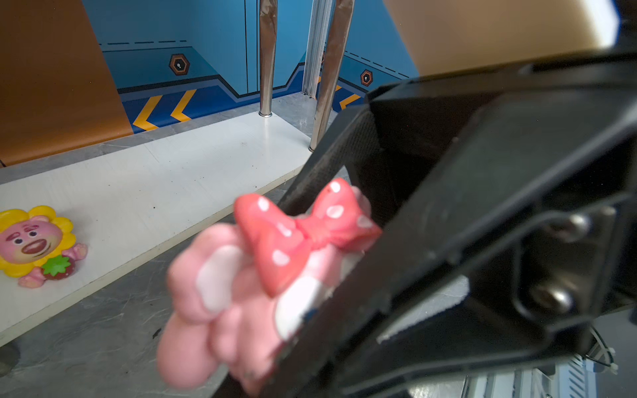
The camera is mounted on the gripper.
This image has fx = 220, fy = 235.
[INFO] point (113, 284) camera distance (centimetres): 29
[INFO] depth reading for point (575, 372) (centimetres): 31
[INFO] distance between point (575, 372) and point (123, 199) (centimetres): 66
